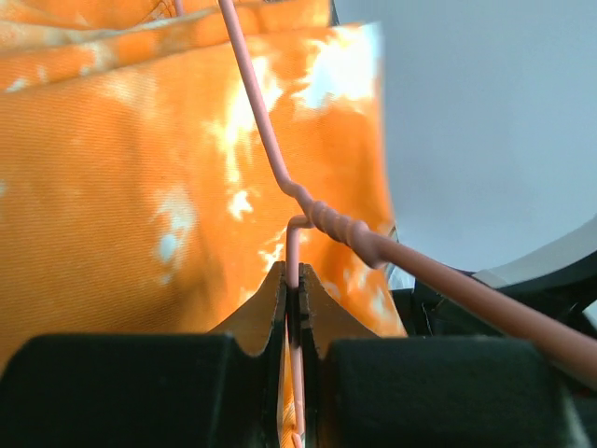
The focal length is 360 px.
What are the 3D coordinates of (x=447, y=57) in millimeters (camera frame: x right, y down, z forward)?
(241, -278, 589)

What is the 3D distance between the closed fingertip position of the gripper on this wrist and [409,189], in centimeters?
56.9

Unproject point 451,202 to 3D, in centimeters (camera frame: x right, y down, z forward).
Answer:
(27.2, -4.6, 64.9)

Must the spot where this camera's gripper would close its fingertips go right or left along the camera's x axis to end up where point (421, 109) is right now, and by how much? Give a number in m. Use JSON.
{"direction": "right", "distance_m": 0.210}

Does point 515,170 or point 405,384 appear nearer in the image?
point 405,384

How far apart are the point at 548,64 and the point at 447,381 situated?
0.67 meters

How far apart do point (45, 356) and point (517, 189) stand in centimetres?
69.1

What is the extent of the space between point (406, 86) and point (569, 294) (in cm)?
48.2

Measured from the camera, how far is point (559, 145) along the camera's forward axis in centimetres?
56.0

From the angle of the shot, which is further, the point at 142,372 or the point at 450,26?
the point at 450,26

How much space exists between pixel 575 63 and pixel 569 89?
0.03 metres

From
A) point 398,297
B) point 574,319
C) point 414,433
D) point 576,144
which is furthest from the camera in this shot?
point 576,144

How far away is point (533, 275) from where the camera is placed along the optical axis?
0.783 ft

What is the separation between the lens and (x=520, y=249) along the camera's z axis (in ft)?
2.05

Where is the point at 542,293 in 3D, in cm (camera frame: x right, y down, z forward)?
(15.8, 4.3, 23.4)

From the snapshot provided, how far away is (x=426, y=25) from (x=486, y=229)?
14.08 inches

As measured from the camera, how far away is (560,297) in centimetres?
23.4

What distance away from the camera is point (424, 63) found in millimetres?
602

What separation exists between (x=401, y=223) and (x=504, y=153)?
0.21 metres

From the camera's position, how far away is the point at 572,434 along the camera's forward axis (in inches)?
1.20

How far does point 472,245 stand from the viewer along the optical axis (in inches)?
25.89

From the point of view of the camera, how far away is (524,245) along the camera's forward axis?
2.039 feet

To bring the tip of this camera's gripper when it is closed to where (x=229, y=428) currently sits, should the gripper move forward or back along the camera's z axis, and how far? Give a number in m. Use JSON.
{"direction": "back", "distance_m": 0.114}

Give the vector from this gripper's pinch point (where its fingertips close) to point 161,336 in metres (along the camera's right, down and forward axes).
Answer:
(-0.011, -0.009, -0.114)

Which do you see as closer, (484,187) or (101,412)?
(101,412)

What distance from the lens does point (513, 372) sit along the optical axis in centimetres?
3.3

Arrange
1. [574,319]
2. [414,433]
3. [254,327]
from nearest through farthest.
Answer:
[414,433], [254,327], [574,319]
